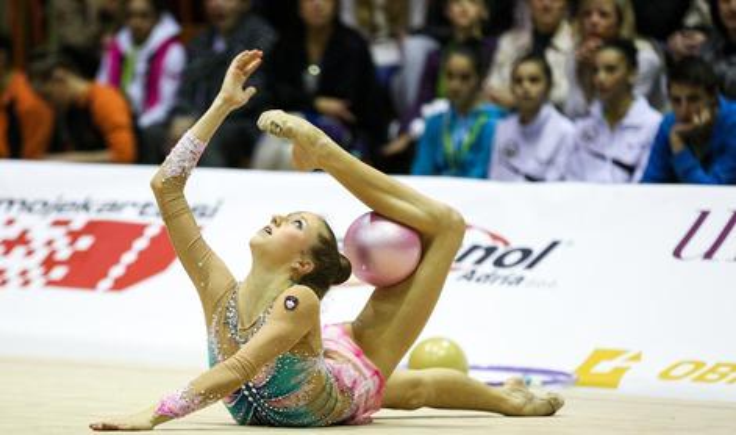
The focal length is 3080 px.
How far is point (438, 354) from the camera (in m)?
13.383
